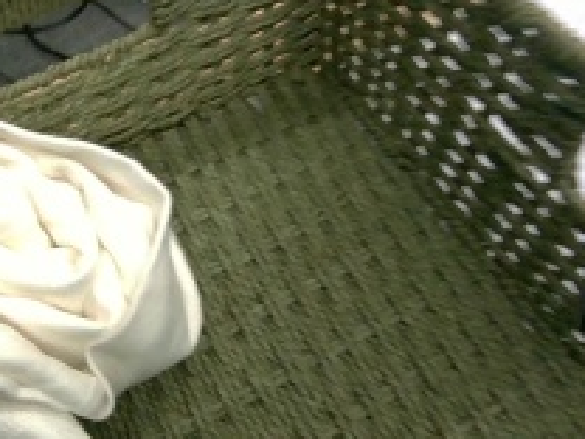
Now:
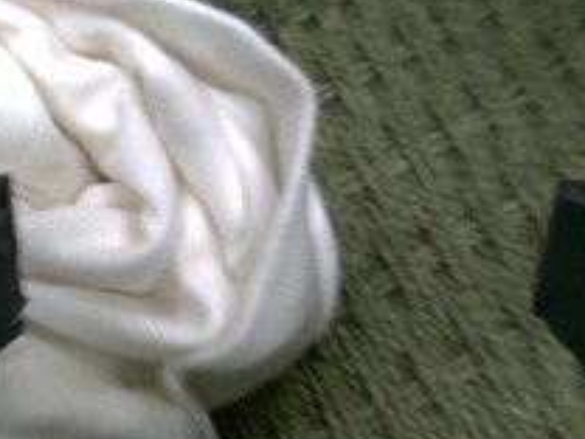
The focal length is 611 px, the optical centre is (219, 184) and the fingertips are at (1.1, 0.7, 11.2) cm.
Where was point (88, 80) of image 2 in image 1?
[53, 191]
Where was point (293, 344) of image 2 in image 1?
[165, 348]
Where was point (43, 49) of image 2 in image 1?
[31, 174]
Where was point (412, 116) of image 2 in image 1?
[255, 228]
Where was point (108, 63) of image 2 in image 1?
[65, 182]
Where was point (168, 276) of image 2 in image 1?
[90, 299]
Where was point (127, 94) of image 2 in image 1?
[75, 199]
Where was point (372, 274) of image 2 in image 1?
[225, 322]
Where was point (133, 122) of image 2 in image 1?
[77, 213]
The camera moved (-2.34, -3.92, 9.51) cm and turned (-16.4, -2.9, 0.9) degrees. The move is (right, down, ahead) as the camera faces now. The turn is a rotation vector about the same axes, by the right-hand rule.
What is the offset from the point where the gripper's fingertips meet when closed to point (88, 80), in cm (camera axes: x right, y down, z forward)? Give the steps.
Same point in image 1: (53, 191)
Lens distortion: small
With the camera's turn undone = (53, 191) rotated by (16.4, 2.9, -0.9) degrees = (79, 15)
Disparity in y = 15 − 80 = -65 px
Pixels from centre = 15 − 184 = -169 px
Depth = (focal length × move down − pixels from centre × move ahead) ÷ disparity = (611 × (-3.92) − (-169) × 9.51) ÷ (-65) = (-2395.12 − (-1607.19)) ÷ (-65) = -787.93 ÷ (-65) = 12.1 cm
Right of the camera = (x − centre x) × depth ÷ focal length = (88 − 219) × 12.1 ÷ 611 = -2.6 cm
Down from the camera = (y − centre y) × depth ÷ focal length = (80 − 184) × 12.1 ÷ 611 = -2.1 cm
Offset = (right, down, depth) − fingertips = (-2.6, -2.1, 12.1) − (1.1, 0.7, 11.2) = (-3.7, -2.8, 0.9) cm
Would the fingertips close on that exact spot? no
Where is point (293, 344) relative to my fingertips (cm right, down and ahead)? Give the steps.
Same point in image 1: (165, 348)
Lens distortion: small
With the camera's turn undone = (165, 348) rotated by (16.4, 2.9, -0.9) degrees = (199, 170)
Disparity in y = 170 − 344 = -174 px
Pixels from centre = 170 − 184 = -14 px
Depth = (focal length × move down − pixels from centre × move ahead) ÷ disparity = (611 × (-3.92) − (-14) × 9.51) ÷ (-174) = (-2395.12 − (-133.14)) ÷ (-174) = -2261.98 ÷ (-174) = 13.0 cm
Right of the camera = (x − centre x) × depth ÷ focal length = (293 − 219) × 13.0 ÷ 611 = 1.6 cm
Down from the camera = (y − centre y) × depth ÷ focal length = (344 − 184) × 13.0 ÷ 611 = 3.4 cm
Offset = (right, down, depth) − fingertips = (1.6, 3.4, 13.0) − (1.1, 0.7, 11.2) = (0.5, 2.7, 1.8) cm
Would the fingertips close on that exact spot? no
